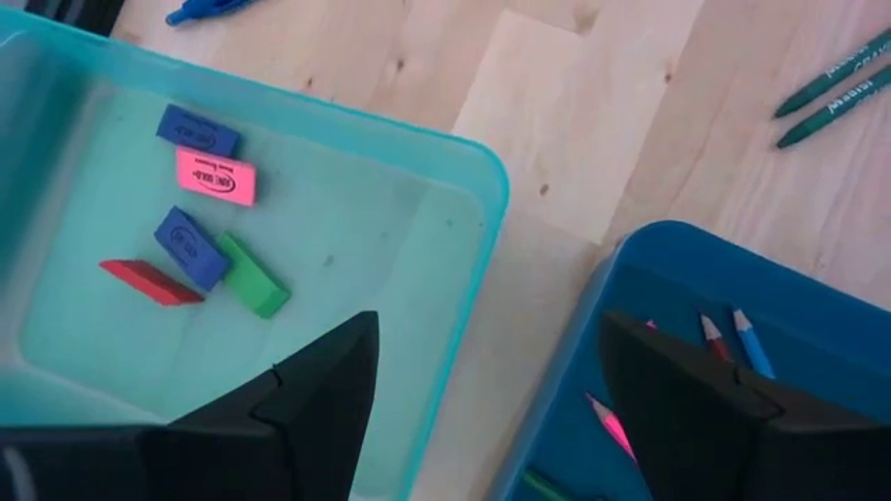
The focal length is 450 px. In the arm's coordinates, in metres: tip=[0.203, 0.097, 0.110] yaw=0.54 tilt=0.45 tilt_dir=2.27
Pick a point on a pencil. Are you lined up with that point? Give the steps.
Pencil: pixel (749, 343)
Where the gripper would land: (488, 313)
Gap right in the image ≈ 0.125 m
Gap up in the image ≈ -0.014 m
Image right, in the arm's axes = (cos(yaw), sin(yaw)) = (cos(0.54), sin(0.54)) = (0.858, 0.514)
Image up, in the arm's axes = (-sin(yaw), cos(yaw)) = (-0.514, 0.858)
Move = gap right × image right + gap up × image up = 0.125 × (0.858, 0.514) + (-0.014) × (-0.514, 0.858) = (0.114, 0.052) m
Goal = tip + move = (0.203, 0.097) + (0.114, 0.052) = (0.317, 0.149) m
Length of the move = √(0.114² + 0.052²) = 0.125 m
Lined up (within 0.02 m)? 0.125 ≥ 0.02, so no
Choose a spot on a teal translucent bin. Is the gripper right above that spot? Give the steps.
Teal translucent bin: pixel (369, 227)
Where the gripper would land: (488, 313)
Gap right in the image ≈ -0.061 m
Gap up in the image ≈ 0.046 m
Image right, in the arm's axes = (cos(yaw), sin(yaw)) = (cos(0.54), sin(0.54)) = (0.858, 0.514)
Image up, in the arm's axes = (-sin(yaw), cos(yaw)) = (-0.514, 0.858)
Move = gap right × image right + gap up × image up = -0.061 × (0.858, 0.514) + 0.046 × (-0.514, 0.858) = (-0.076, 0.008) m
Goal = tip + move = (0.203, 0.097) + (-0.076, 0.008) = (0.127, 0.105) m
Length of the move = √((-0.076)² + 0.008²) = 0.076 m
Lined up (within 0.02 m)? 0.076 ≥ 0.02, so no
